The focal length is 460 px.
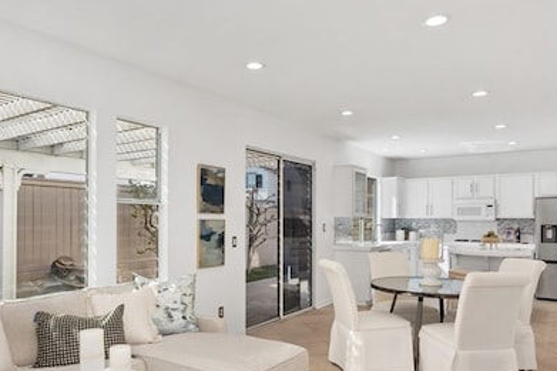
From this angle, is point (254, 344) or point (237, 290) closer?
point (254, 344)

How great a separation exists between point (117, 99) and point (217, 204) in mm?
1460

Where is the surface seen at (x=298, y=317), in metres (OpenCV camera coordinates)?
(0.26, 1.74, 5.97)

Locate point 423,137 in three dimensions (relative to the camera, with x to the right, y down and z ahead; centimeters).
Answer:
(218, -70, 707)

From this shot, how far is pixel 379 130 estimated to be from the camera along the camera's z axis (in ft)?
21.6

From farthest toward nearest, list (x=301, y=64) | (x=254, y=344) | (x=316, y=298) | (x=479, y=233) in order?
(x=479, y=233) → (x=316, y=298) → (x=301, y=64) → (x=254, y=344)

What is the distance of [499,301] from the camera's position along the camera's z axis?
3.18 meters

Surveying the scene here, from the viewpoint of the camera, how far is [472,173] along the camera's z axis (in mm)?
8813

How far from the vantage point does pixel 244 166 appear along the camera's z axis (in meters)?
5.17

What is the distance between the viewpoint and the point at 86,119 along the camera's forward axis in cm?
360

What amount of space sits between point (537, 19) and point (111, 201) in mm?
3247

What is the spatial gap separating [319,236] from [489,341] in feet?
11.5

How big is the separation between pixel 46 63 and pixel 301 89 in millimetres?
2263

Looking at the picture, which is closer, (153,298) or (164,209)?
(153,298)

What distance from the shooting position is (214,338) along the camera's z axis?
313 cm

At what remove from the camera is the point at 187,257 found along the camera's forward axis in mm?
4311

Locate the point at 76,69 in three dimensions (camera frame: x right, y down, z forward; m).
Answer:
(-1.50, -0.85, 3.47)

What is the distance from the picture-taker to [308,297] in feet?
21.3

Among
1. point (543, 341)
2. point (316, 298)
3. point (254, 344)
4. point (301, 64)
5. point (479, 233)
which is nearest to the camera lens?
point (254, 344)

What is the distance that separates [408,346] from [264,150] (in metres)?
2.83

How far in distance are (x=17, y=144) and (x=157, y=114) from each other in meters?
1.22

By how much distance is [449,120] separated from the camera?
5.93 m

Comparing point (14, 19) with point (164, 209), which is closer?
point (14, 19)
